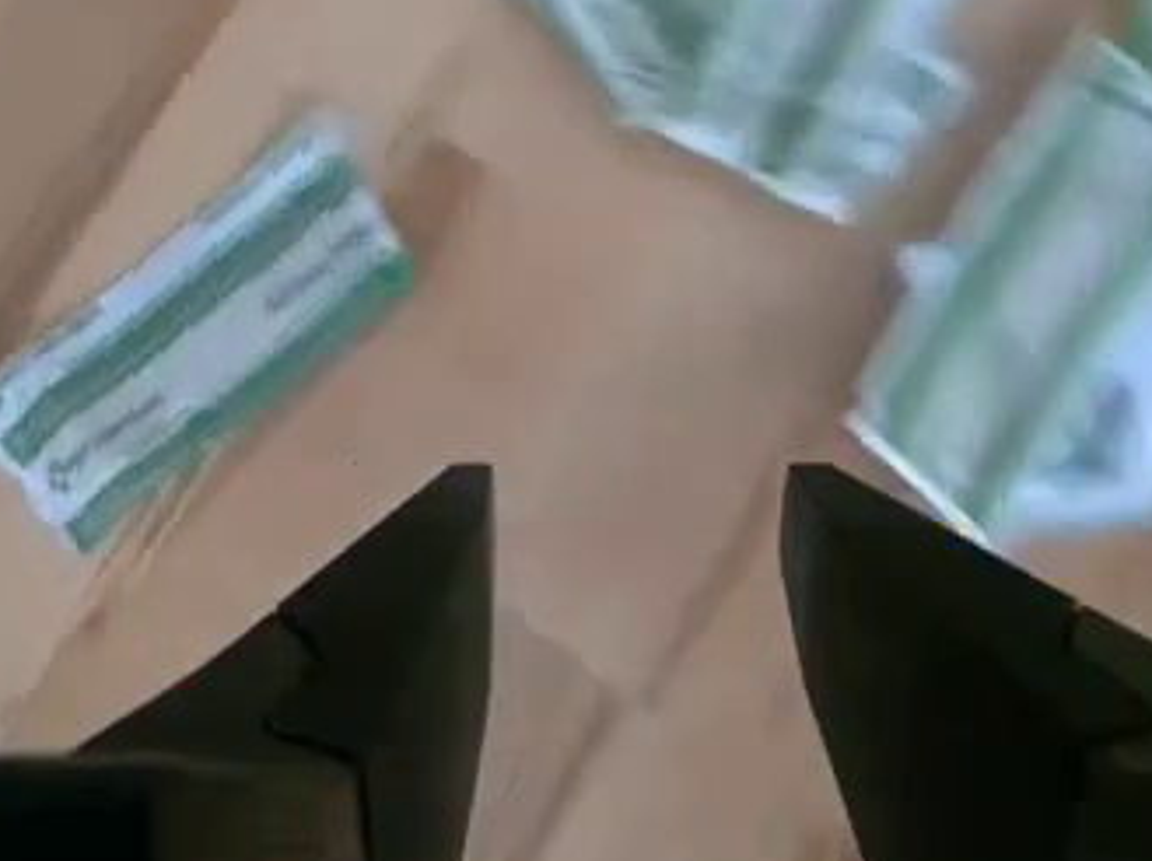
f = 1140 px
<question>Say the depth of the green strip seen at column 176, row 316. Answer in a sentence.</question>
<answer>From the lens, the green strip seen at column 176, row 316 is about 20.4 centimetres away.</answer>
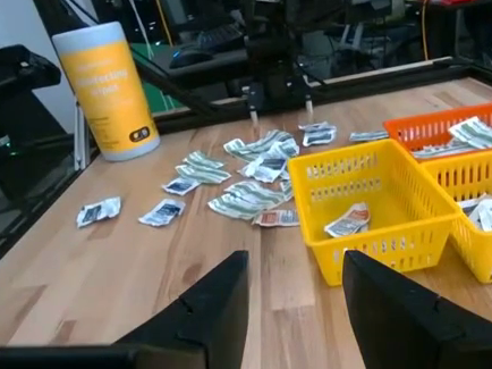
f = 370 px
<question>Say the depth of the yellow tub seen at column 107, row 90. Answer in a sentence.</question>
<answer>From the lens, the yellow tub seen at column 107, row 90 is about 58.7 centimetres away.</answer>
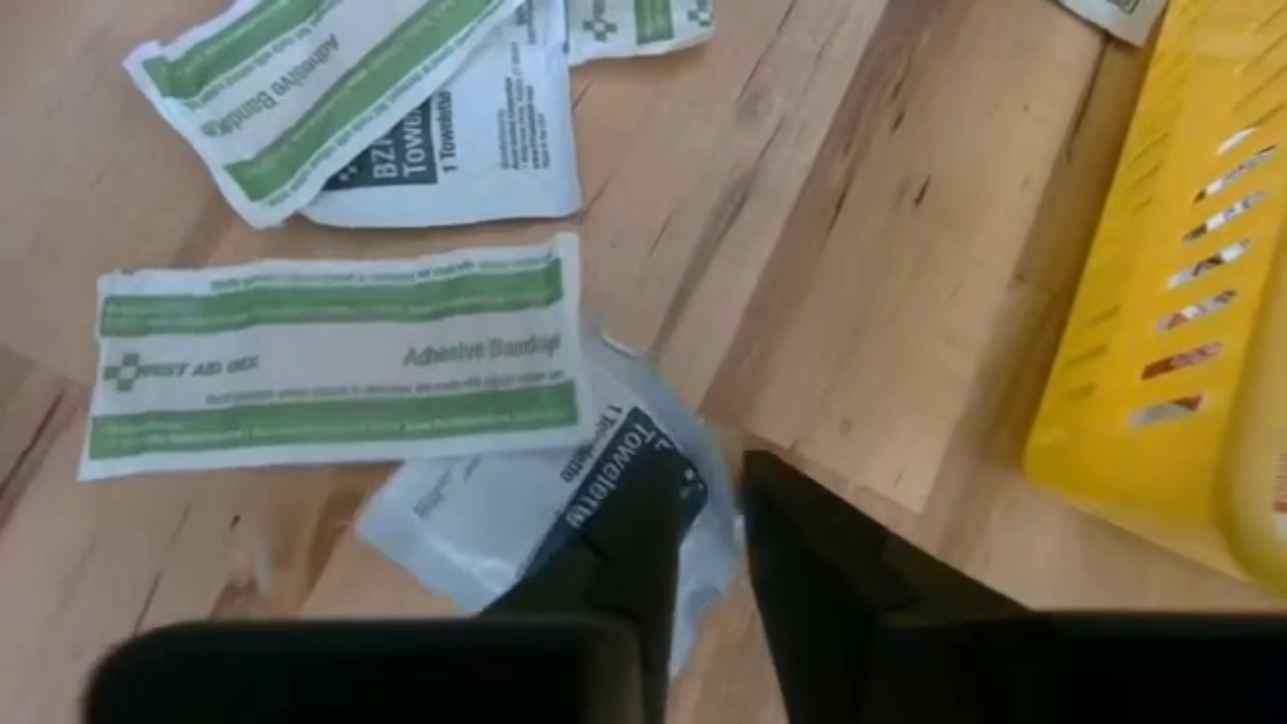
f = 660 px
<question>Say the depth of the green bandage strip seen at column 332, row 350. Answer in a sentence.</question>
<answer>From the lens, the green bandage strip seen at column 332, row 350 is about 11.0 centimetres away.</answer>
